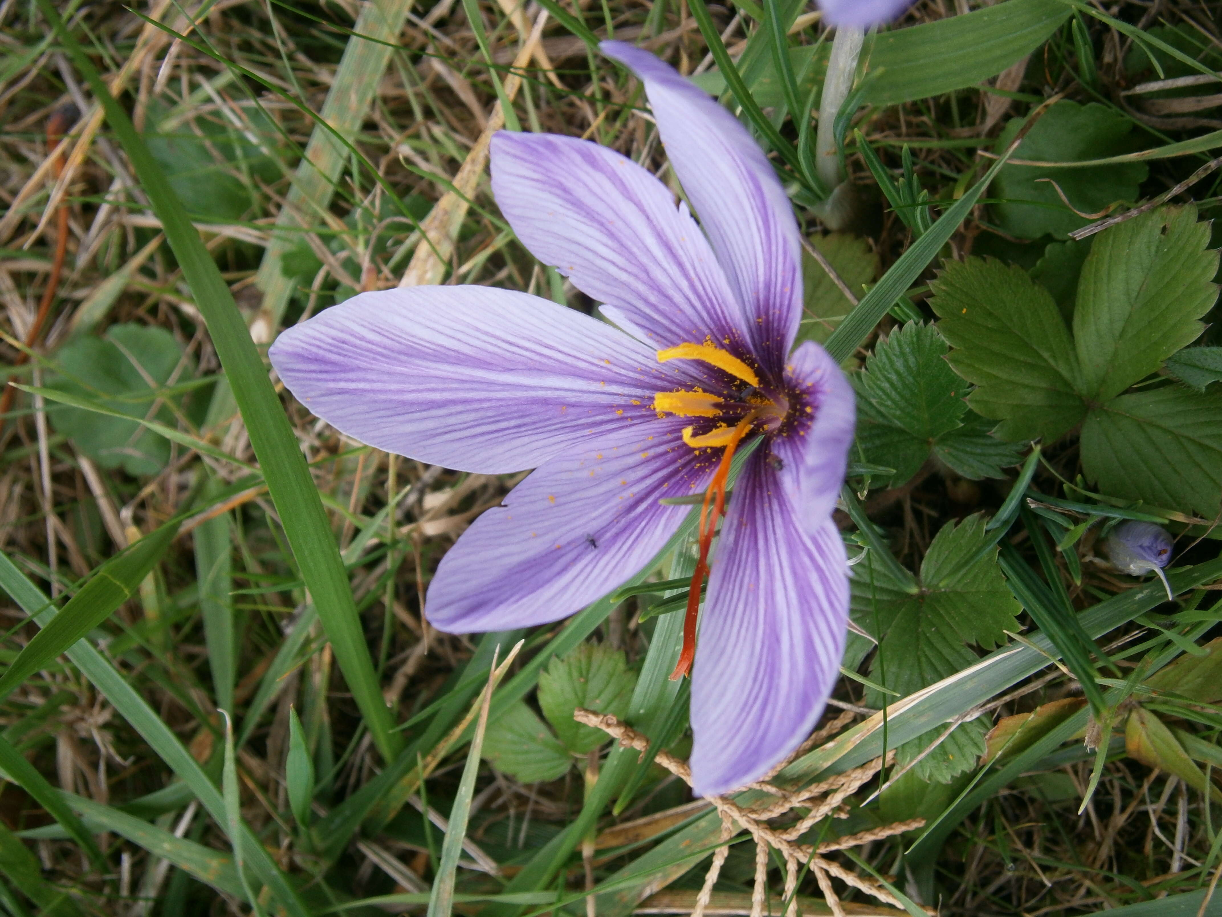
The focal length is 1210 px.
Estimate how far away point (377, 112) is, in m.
0.160
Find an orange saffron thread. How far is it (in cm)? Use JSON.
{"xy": [708, 544], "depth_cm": 10.0}
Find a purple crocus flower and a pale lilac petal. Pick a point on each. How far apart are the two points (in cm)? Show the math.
Purple crocus flower: pixel (625, 415), depth: about 11.0 cm
Pale lilac petal: pixel (467, 374), depth: about 10.7 cm
Difference in the image plane: about 1.4 cm
Depth difference = 11.0 - 10.7 = 0.3 cm
Distance = sqrt(difference in the image plane^2 + depth difference^2) = sqrt(1.4^2 + 0.3^2) = 1.4 cm
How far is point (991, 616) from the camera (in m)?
0.112
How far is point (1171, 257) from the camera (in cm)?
11.2
